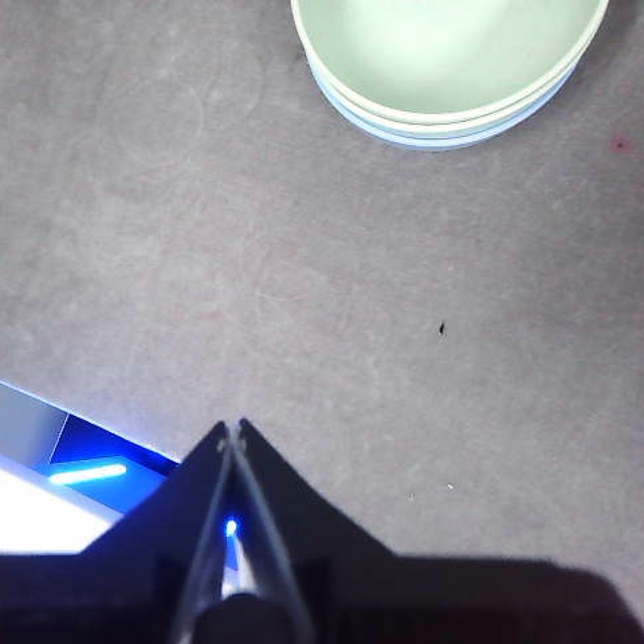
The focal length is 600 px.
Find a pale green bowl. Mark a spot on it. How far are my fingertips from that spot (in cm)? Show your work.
Where the fingertips would meet: pixel (232, 436), depth: about 13.4 cm
Pale green bowl: pixel (415, 61), depth: about 34.7 cm
Forward = object depth - fingertip depth = 34.7 - 13.4 = 21.3 cm
Right of the fingertips: about 10.4 cm
Down from the fingertips: about -17.4 cm
Distance = sqrt(forward^2 + right^2 + down^2) = sqrt(21.3^2 + 10.4^2 + (-17.4)^2) = 29.4 cm
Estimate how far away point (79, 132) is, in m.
0.40
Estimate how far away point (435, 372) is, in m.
0.34
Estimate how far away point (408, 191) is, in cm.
34.7
